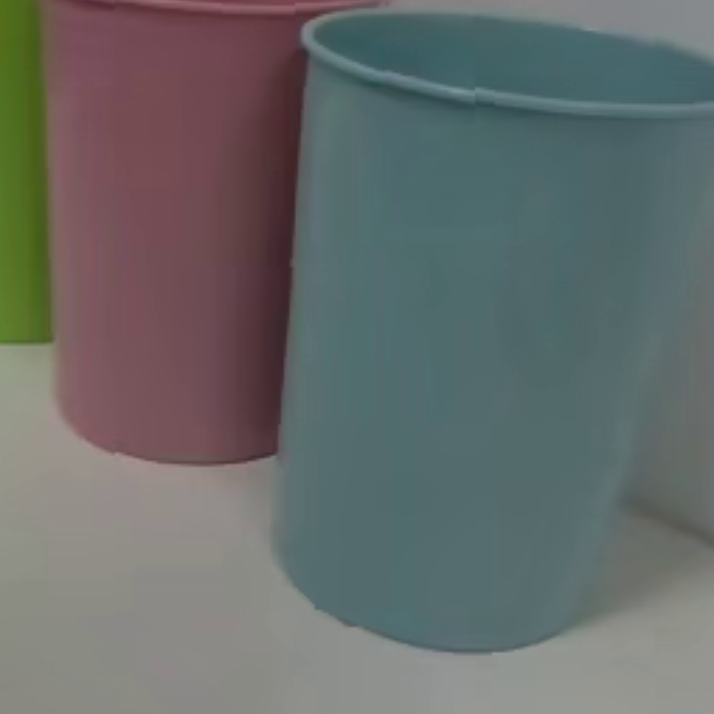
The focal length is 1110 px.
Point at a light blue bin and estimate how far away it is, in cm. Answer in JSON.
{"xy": [487, 274], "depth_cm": 37.2}
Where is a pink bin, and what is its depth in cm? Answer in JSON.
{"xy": [172, 113], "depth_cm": 46.6}
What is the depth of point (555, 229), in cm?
36.1
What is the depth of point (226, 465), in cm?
56.6
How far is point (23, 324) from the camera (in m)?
0.663
